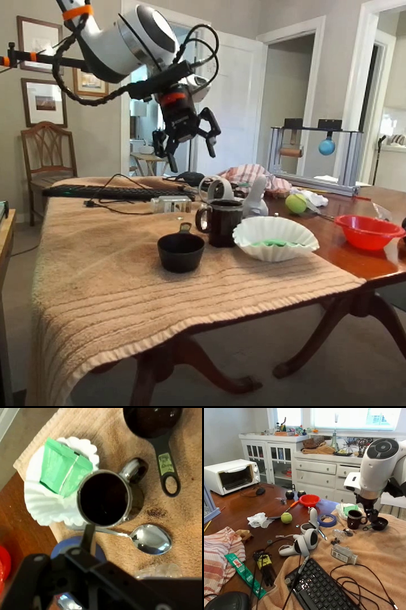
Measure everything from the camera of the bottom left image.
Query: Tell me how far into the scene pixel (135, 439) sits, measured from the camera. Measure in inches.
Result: 12.7
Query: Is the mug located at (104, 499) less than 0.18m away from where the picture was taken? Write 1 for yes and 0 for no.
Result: 0
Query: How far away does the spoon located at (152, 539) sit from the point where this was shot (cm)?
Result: 29.5
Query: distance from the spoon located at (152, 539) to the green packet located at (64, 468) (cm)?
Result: 18.2
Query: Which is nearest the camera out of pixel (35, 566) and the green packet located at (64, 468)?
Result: pixel (35, 566)
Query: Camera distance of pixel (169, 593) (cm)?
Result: 8.4
